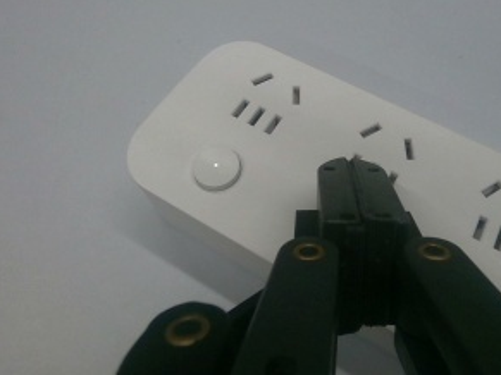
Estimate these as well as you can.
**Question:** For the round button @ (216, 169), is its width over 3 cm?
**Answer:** no

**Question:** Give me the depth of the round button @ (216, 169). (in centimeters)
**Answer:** 11.4 cm, roughly.

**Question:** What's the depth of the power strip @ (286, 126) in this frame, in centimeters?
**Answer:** Depth: 12.4 cm.

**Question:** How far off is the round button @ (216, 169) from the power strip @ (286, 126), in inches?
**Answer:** The distance is about 1.1 in.

